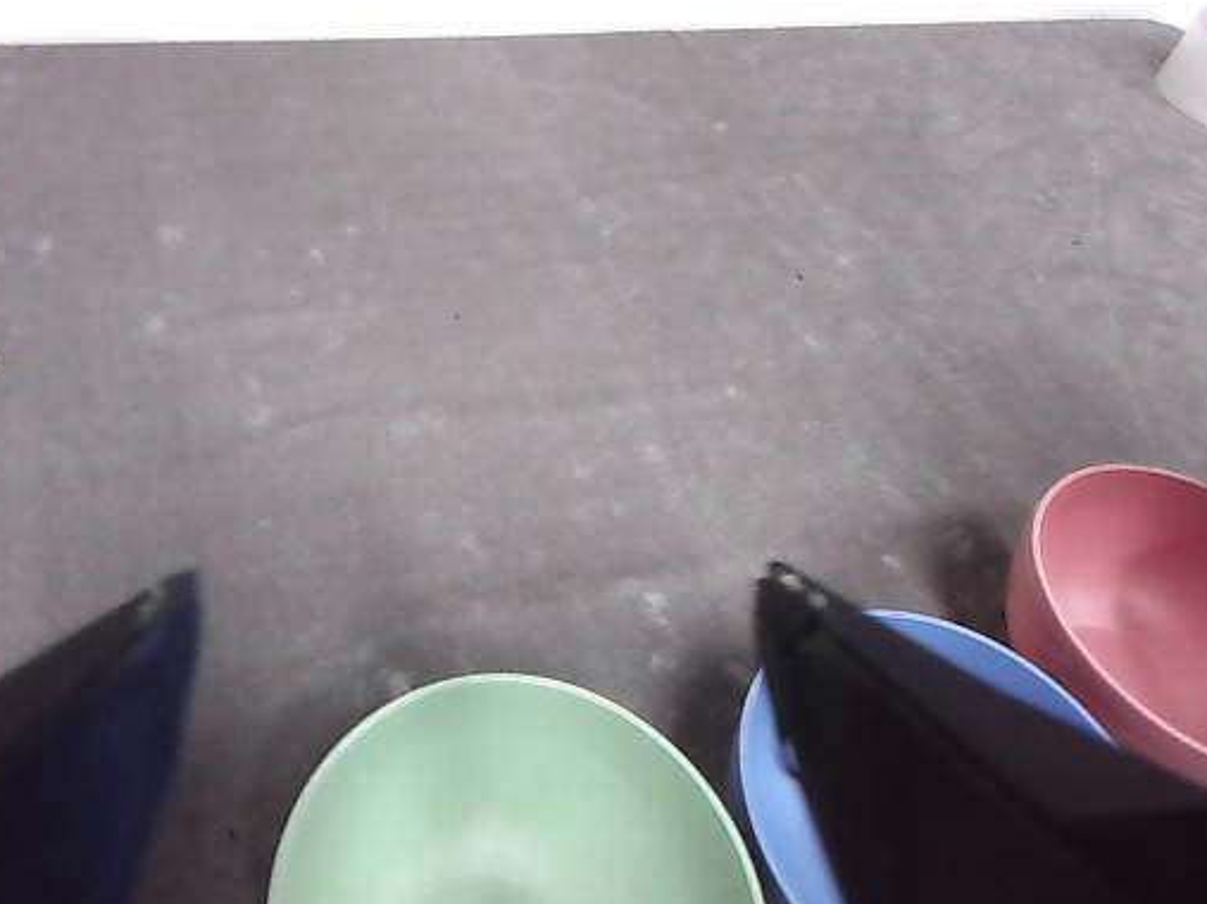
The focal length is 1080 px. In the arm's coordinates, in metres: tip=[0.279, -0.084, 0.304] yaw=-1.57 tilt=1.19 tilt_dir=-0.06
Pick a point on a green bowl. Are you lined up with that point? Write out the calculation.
Green bowl: at (496, 812)
Spot straight below the gripper: below the picture
Error right in the picture: about 0.045 m
Error up in the picture: about 0.104 m
Picture right, in the arm's axes = (cos(yaw), sin(yaw)) = (cos(-1.57), sin(-1.57)) = (0.001, -1.000)
Picture up, in the arm's axes = (-sin(yaw), cos(yaw)) = (1.000, 0.001)
Move = error right * picture right + error up * picture up = 0.045 * (0.001, -1.000) + 0.104 * (1.000, 0.001) = (0.104, -0.045) m
Goal = tip + move = (0.279, -0.084) + (0.104, -0.045) = (0.383, -0.129) m
Distance to move = sqrt(0.104^2 + (-0.045)^2) = 0.113 m
Lined up (within 0.02 m)? 0.113 >= 0.02, so no
